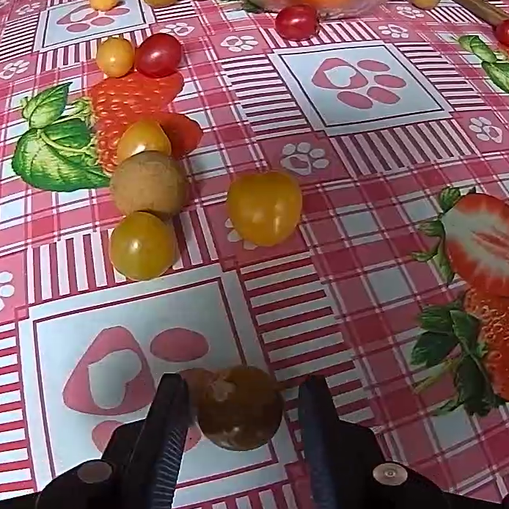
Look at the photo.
[request] Give your best guess for how wide the small yellow tomato at (261, 199) is.
[reply] 2.3 centimetres
[request] In the actual world, the tan round fruit at (147, 182) is how far from the red tomato at (159, 56)?
[reply] 9.0 centimetres
[request] Grasp planning: width of the tan round fruit at (147, 182)?
[reply] 2.6 centimetres
